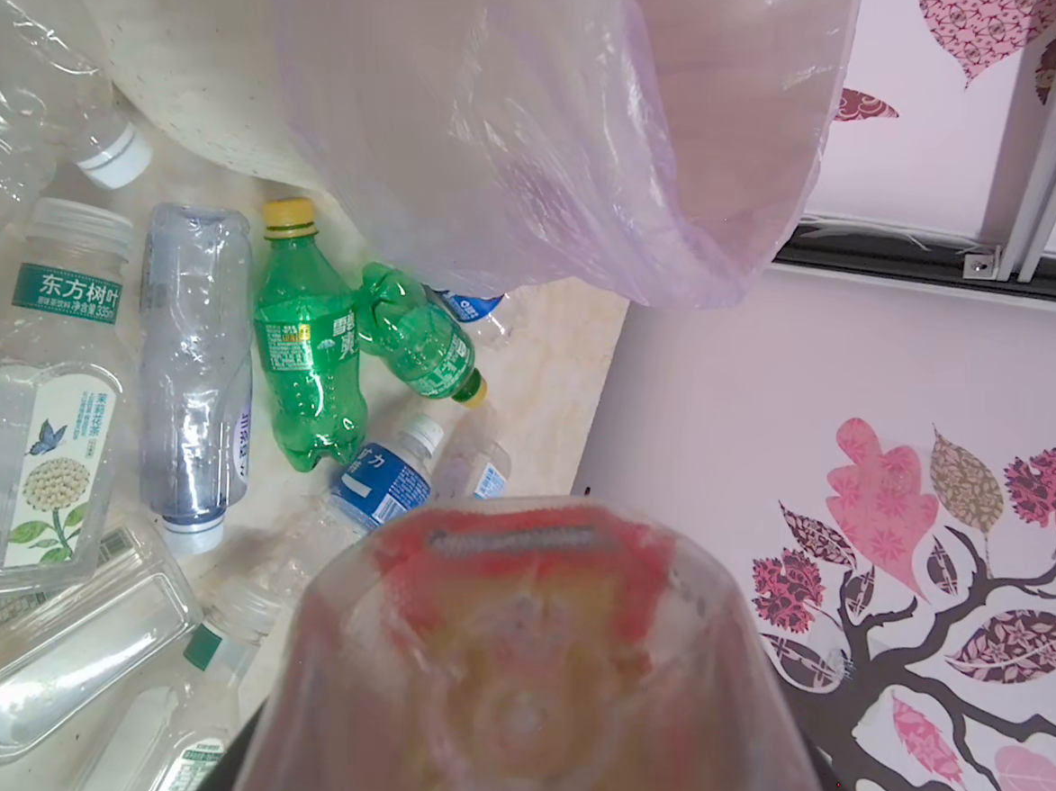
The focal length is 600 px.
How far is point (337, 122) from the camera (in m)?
0.155
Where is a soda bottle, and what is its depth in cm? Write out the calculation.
Location: (410, 334)
Endpoints: (393, 371), (443, 310)
Apparent size = √((443 − 393)² + (371 − 310)²) = 79 px
Real size ≈ 5.7 cm
Distance from the camera = focal length × real size / apparent size = 600 × 5.7 / 79 = 43.3 cm
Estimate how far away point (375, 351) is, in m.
0.434
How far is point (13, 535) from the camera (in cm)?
25.2
